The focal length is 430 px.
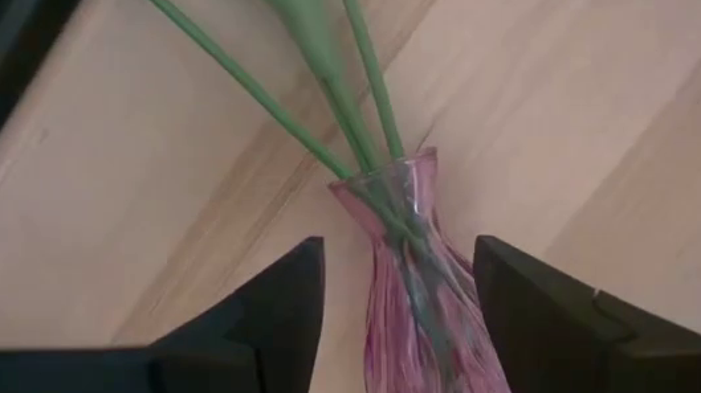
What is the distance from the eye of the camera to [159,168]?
0.152 metres

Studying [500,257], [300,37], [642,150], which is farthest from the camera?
[642,150]

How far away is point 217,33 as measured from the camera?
0.469ft

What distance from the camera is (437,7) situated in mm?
145

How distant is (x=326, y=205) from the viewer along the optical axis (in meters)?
0.159

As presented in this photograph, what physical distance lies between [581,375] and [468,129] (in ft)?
0.343

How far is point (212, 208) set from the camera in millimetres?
157

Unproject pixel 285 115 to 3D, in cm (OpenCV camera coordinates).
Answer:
(-2.3, -2.8, 15.0)

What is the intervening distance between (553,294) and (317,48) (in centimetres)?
10.5

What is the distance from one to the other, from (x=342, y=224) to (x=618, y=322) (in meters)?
0.106

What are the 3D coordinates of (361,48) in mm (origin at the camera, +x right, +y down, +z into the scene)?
(4, -51, 147)

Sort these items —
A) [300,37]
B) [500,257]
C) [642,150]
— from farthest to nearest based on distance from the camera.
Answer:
[642,150] > [300,37] > [500,257]

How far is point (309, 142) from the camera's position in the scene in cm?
15.3

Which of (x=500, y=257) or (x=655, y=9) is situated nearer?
(x=500, y=257)

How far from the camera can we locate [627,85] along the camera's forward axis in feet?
0.510

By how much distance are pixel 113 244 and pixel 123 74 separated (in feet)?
0.199

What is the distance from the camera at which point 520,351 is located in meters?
0.082

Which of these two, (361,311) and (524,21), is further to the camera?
(361,311)

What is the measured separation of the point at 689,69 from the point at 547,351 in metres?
0.144

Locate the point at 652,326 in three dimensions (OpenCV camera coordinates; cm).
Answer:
(4.4, 1.9, 6.3)

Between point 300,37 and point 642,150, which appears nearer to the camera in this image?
point 300,37

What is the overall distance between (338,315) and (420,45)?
0.105m

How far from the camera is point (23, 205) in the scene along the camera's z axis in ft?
0.500
